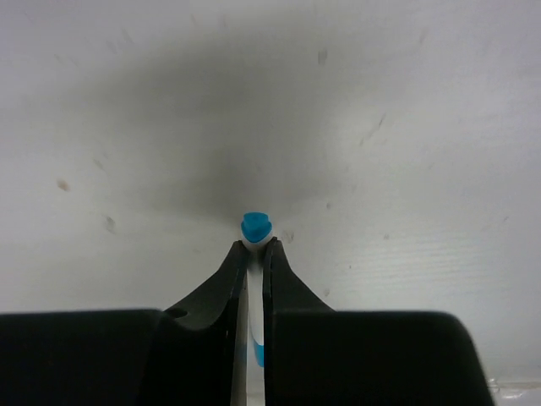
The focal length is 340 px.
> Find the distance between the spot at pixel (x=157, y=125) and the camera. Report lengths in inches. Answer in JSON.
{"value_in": 5.3}
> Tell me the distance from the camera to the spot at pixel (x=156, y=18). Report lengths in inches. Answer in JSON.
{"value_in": 4.4}
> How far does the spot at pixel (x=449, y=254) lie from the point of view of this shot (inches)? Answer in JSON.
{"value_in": 6.5}
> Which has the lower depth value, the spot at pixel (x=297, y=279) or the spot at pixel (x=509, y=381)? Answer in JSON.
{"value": "spot at pixel (x=297, y=279)"}
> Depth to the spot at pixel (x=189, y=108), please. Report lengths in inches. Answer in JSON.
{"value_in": 5.1}
